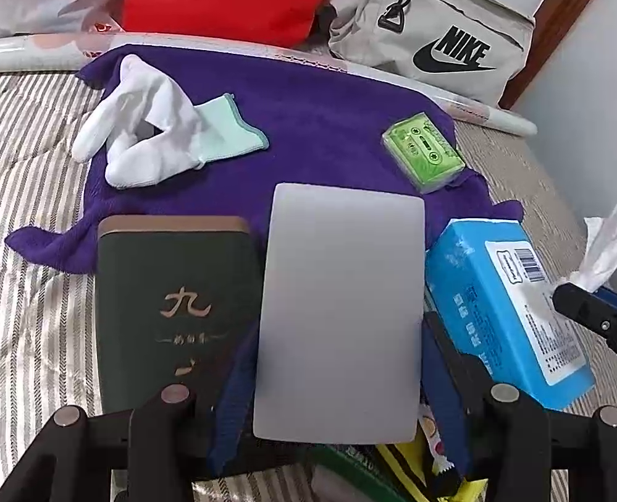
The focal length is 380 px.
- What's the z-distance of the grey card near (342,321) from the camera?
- 4.3 inches
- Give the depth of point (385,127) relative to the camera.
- 15.1 inches
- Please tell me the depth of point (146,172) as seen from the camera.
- 8.2 inches
